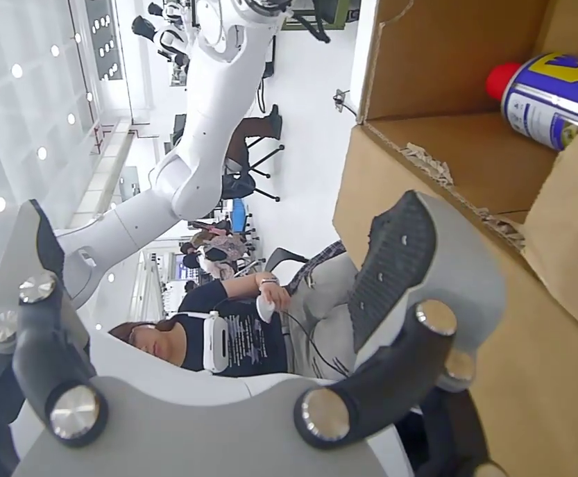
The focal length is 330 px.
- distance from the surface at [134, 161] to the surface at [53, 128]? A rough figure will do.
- About 148 centimetres.
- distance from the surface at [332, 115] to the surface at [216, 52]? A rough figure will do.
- About 183 centimetres.
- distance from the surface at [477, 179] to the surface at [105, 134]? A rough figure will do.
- About 674 centimetres.
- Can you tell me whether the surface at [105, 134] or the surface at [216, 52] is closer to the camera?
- The surface at [216, 52].
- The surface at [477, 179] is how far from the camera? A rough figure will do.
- About 23 centimetres.
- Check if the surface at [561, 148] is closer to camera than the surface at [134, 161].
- Yes.
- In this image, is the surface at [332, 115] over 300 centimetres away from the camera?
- No.
